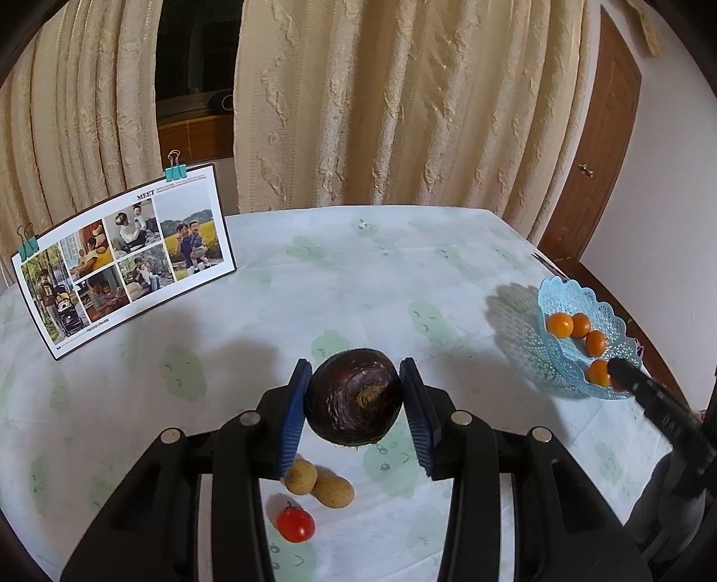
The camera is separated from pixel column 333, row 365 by 105 mm.
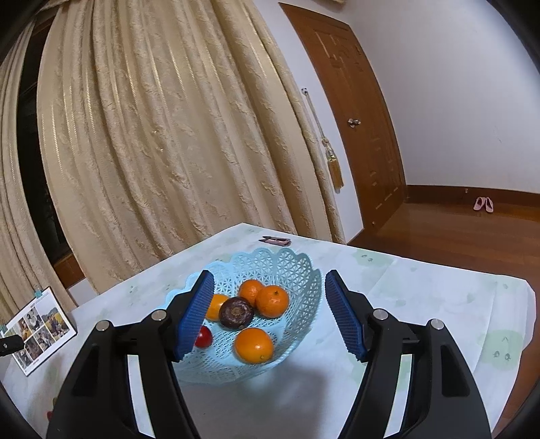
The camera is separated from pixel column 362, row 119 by 1449 mm.
